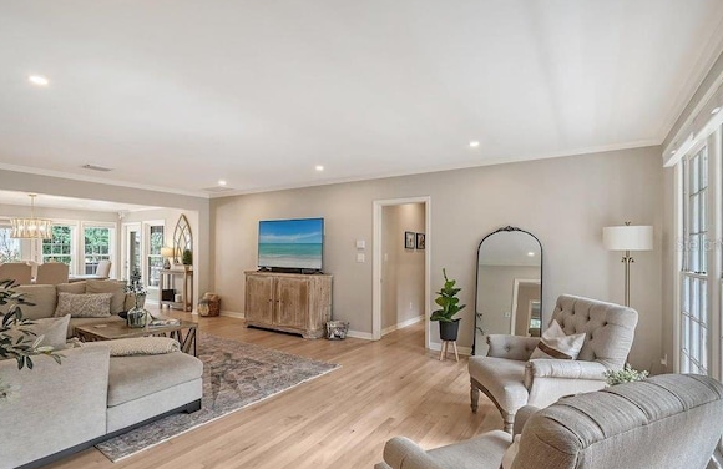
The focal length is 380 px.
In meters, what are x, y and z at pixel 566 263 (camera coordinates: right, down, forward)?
(2.32, 0.34, 4.34)

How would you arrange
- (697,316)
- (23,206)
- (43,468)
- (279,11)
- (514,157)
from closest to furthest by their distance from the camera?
(279,11) < (43,468) < (697,316) < (514,157) < (23,206)

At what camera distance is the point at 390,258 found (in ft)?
20.4

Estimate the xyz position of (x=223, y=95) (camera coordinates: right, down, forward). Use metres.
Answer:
(-1.03, -1.04, 2.81)

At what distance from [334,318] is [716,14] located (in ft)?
17.4

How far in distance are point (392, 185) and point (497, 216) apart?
1591 mm

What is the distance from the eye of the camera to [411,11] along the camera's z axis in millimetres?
1860

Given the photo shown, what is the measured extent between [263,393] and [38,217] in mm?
8830

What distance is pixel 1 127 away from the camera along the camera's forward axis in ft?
11.3

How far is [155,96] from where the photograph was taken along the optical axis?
9.28ft

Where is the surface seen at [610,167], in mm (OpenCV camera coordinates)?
(2679, -715, 4163)

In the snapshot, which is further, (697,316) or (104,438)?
(697,316)

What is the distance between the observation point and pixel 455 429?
283cm

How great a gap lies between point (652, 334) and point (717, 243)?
1925mm

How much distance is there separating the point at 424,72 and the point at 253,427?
9.17 feet

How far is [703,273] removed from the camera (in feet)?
9.22

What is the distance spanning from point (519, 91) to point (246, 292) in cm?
521

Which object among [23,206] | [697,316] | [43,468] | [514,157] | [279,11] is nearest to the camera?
[279,11]

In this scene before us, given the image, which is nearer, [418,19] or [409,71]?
[418,19]

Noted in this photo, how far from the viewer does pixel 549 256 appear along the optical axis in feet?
14.5

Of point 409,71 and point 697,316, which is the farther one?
point 697,316

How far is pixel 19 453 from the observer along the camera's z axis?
2.05 metres

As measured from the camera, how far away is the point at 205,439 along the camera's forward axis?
258cm
